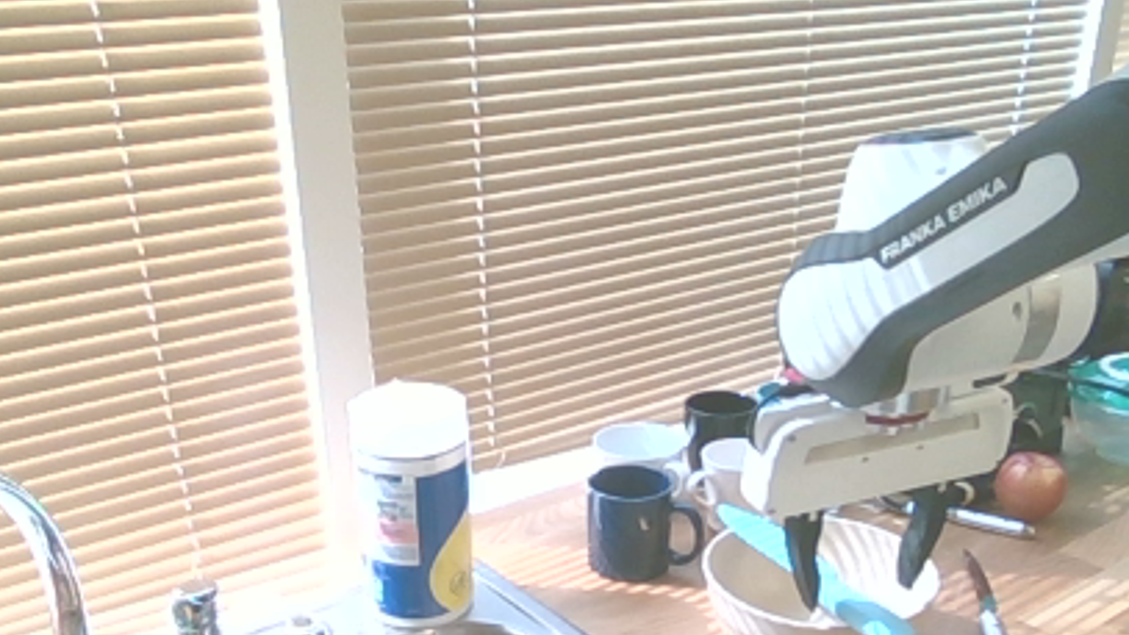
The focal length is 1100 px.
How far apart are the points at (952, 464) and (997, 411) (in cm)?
4.7
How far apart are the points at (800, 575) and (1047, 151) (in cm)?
41.5
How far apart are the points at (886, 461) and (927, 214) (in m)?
0.28
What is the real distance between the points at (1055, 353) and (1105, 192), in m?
0.20
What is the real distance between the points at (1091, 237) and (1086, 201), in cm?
1.6
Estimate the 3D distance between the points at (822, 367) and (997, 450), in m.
0.27
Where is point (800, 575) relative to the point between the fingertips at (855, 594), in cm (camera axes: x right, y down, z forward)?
-5.2, -1.8, -2.8
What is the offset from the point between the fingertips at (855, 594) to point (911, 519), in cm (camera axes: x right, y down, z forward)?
3.5, -5.9, -2.0
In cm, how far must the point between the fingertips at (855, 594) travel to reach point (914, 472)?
11.6
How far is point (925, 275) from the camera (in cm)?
53.9
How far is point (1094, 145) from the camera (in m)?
0.45
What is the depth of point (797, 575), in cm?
83.0
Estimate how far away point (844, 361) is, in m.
0.60
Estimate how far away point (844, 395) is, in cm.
61.3
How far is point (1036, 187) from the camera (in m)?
0.48
